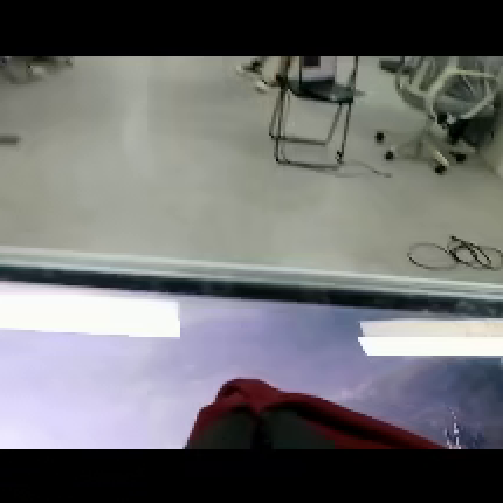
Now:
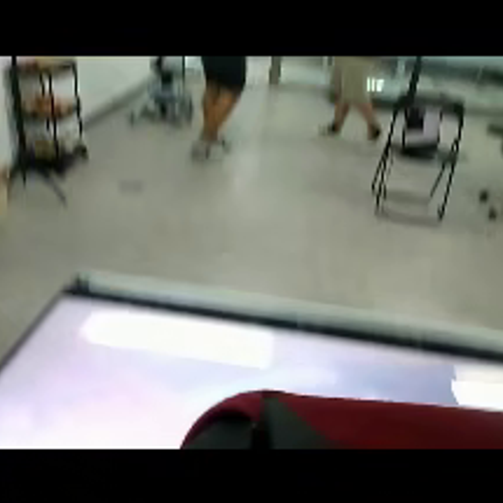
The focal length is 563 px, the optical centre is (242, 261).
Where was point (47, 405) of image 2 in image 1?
out of view
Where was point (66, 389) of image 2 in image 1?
out of view
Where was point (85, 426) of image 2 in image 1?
out of view
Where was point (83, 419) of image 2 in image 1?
out of view
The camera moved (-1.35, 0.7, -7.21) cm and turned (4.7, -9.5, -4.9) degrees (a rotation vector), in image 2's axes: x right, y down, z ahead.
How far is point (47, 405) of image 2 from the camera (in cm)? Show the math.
Same point in image 1: out of view, so can't triangulate
Depth by eye: about 79.0 cm
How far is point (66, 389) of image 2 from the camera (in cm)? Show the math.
Same point in image 1: out of view, so can't triangulate
Depth by eye: about 81.5 cm
